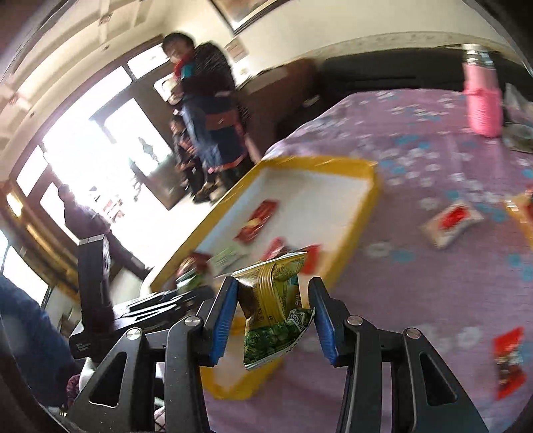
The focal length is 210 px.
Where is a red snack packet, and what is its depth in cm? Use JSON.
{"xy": [267, 208], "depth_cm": 32.2}
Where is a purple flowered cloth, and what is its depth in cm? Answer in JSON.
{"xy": [424, 155], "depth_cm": 24.3}
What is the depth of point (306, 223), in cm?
27.3
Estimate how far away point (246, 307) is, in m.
0.109
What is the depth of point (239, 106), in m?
1.069
